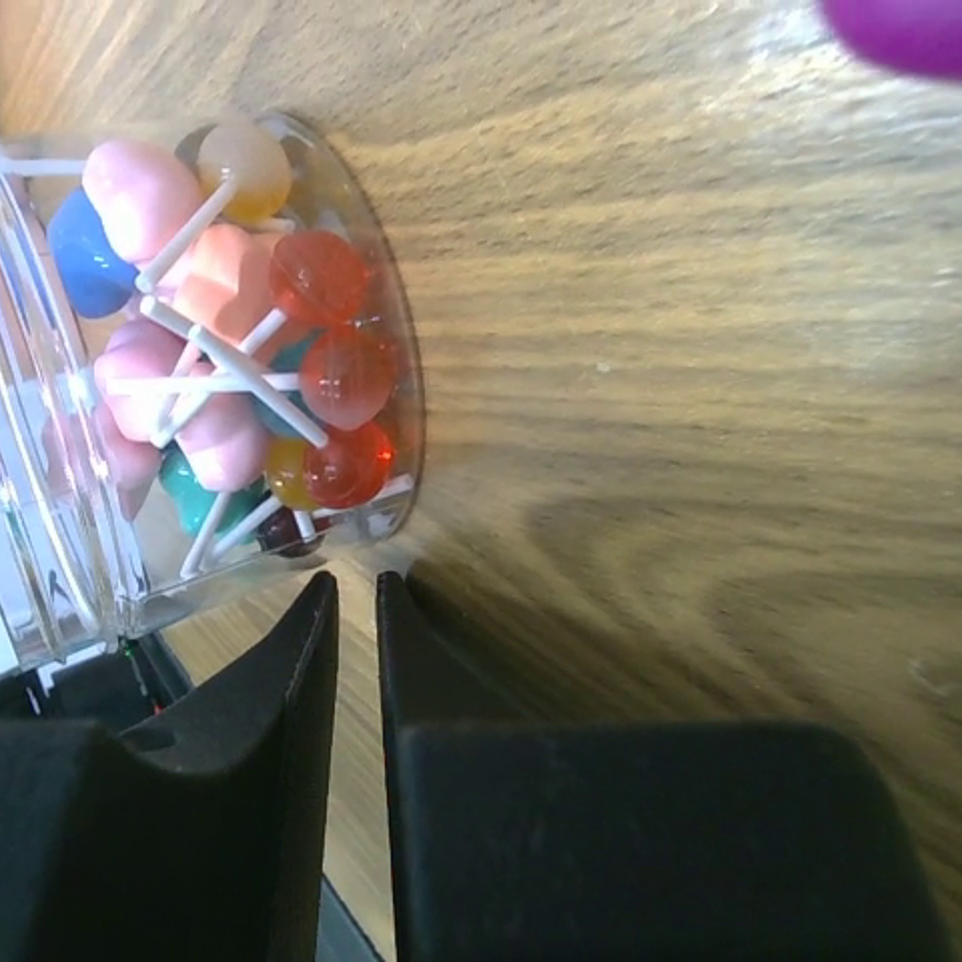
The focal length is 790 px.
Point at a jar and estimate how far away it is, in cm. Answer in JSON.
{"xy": [131, 492], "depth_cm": 10.8}
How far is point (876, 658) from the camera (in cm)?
6.7
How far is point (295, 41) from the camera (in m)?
0.12
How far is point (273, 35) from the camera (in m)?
0.13
